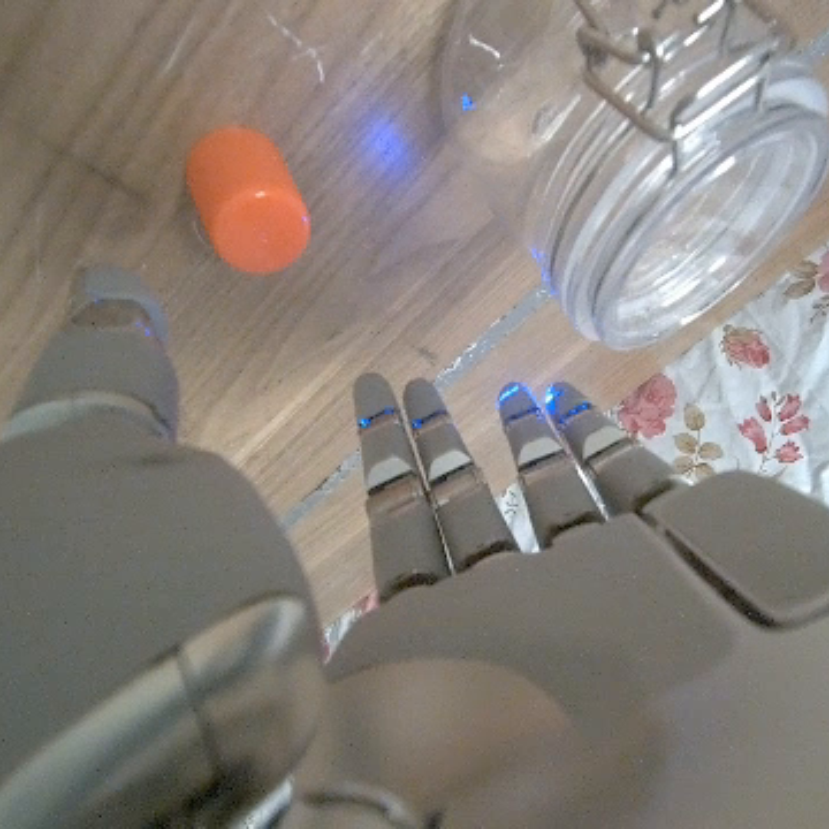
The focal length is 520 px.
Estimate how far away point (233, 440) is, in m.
0.245
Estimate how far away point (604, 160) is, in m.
0.109
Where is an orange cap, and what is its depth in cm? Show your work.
Pixel: (249, 196)
Edges: (200, 221), (293, 179)
Apparent size = sqrt((293 - 200)^2 + (221 - 179)^2) = 102 px
Real size: about 2.5 cm
Distance from the camera = focal length * real size / apparent size = 520 * 2.5 / 102 = 12.7 cm
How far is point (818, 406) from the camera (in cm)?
42.7
